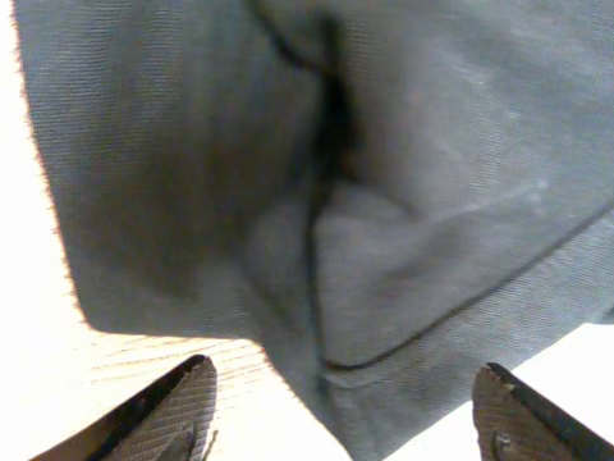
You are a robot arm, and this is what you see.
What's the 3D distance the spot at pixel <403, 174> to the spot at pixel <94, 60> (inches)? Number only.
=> 3.9
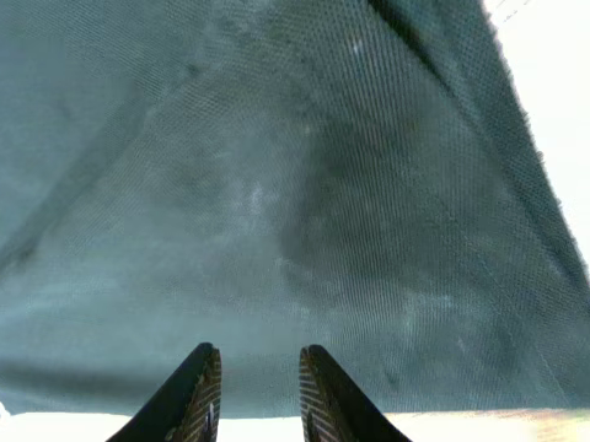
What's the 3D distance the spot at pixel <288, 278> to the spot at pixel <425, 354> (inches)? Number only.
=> 2.1
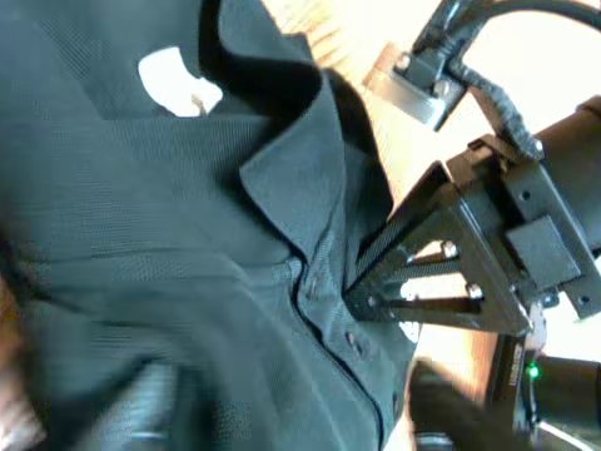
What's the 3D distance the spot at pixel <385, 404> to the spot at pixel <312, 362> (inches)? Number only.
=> 2.1
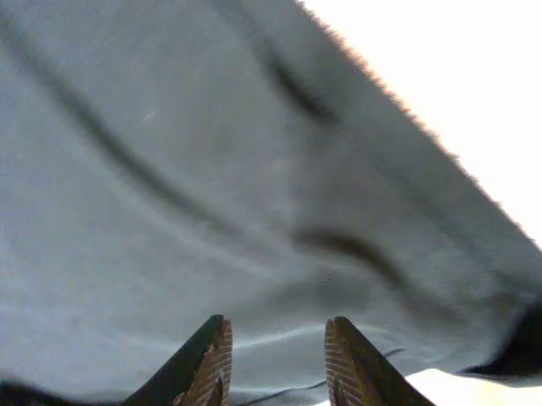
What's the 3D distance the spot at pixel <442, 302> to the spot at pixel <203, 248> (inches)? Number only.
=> 4.0
